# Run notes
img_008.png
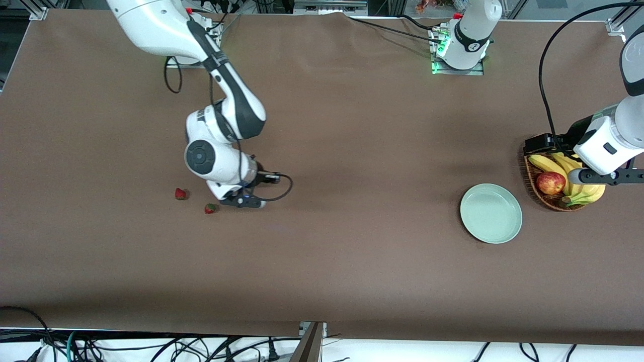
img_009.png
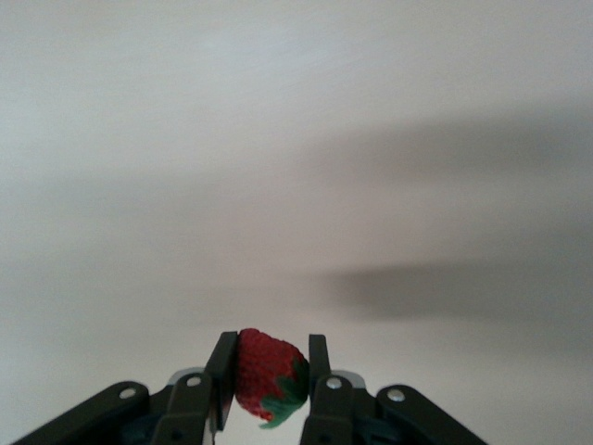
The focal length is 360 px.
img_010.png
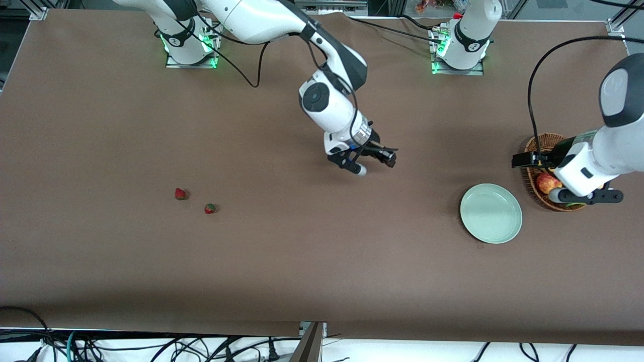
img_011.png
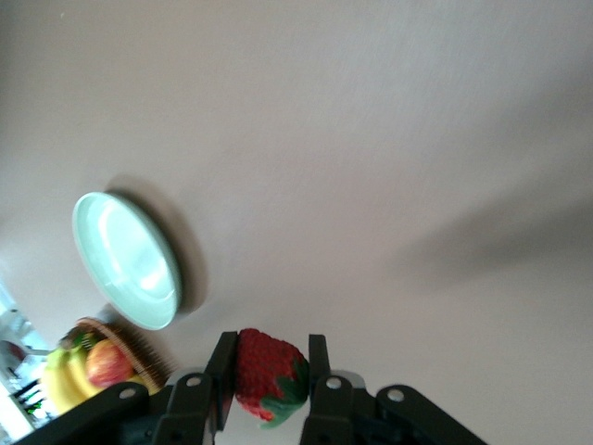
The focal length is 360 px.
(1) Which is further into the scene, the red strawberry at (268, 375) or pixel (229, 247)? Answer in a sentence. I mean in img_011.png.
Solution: Pixel (229, 247) lies farther out.
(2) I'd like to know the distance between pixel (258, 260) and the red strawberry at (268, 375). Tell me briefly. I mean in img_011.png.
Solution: approx 222 mm
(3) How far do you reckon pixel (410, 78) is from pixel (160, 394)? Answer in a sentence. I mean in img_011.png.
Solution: They're about 212 mm apart.
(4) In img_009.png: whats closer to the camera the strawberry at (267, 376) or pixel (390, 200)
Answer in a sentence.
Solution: The closer one is the strawberry at (267, 376).
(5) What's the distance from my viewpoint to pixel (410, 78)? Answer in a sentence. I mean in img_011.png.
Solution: It's roughly 220 mm from the lens.
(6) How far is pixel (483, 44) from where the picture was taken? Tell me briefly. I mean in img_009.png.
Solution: Roughly 169 mm.
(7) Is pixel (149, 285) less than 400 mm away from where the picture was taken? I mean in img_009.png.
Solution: Yes.
